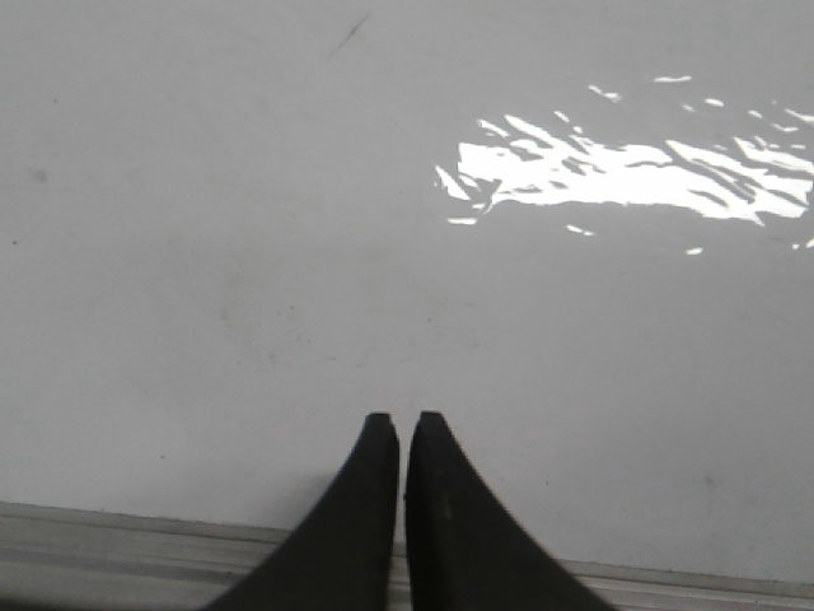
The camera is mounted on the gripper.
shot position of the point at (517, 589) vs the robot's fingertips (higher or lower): lower
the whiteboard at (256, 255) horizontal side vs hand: left
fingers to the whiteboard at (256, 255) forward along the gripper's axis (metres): 0.051
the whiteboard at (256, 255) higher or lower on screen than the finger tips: higher
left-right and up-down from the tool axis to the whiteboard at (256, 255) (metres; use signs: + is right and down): -0.037, -0.023
